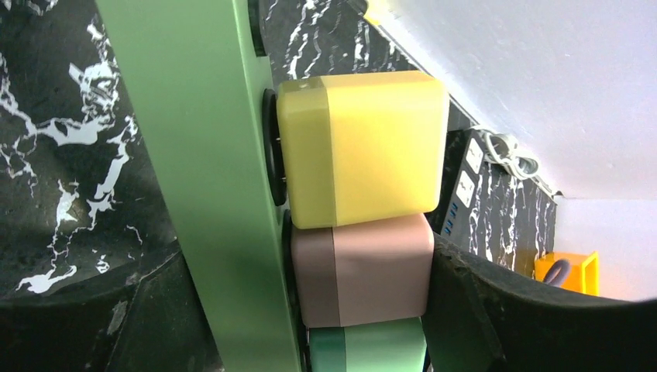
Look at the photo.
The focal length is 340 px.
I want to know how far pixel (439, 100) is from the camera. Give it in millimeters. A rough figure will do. Measured from the camera, pixel (439, 100) is 84 mm away.
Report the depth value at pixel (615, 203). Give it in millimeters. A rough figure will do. Pixel (615, 203) lies at roughly 719 mm from the camera.
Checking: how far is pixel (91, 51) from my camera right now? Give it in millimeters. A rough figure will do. From where the picture was taken, pixel (91, 51) is about 182 mm away.
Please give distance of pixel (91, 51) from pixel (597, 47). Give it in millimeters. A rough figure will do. The distance of pixel (91, 51) from pixel (597, 47) is about 454 mm.
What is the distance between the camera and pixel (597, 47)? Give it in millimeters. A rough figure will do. Pixel (597, 47) has a depth from the camera of 347 mm.
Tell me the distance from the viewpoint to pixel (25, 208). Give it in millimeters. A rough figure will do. Pixel (25, 208) is at a depth of 163 mm.
